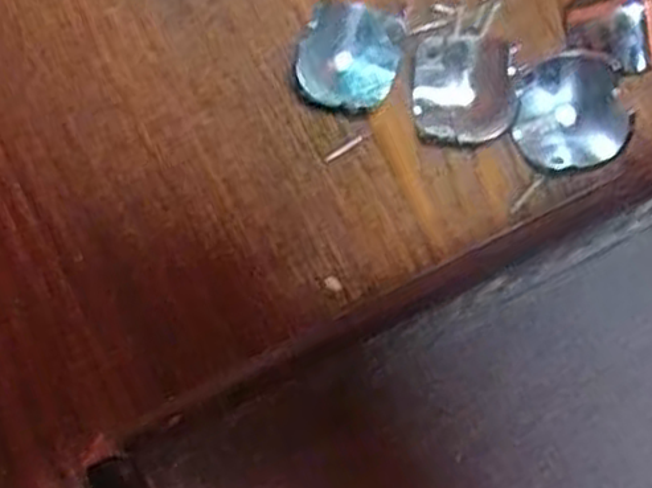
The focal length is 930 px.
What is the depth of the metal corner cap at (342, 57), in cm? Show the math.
Endpoints: (349, 1), (349, 115)
Physical size ~ 3.4 cm
Size in pixels = 115 - 1 = 114 px
Distance = focal length * physical size / size in pixels = 930 * 3.4 / 114 = 27.7 cm
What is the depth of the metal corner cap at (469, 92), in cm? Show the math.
Endpoints: (463, 33), (463, 148)
Physical size ~ 3.4 cm
Size in pixels = 148 - 33 = 115 px
Distance = focal length * physical size / size in pixels = 930 * 3.4 / 115 = 27.5 cm
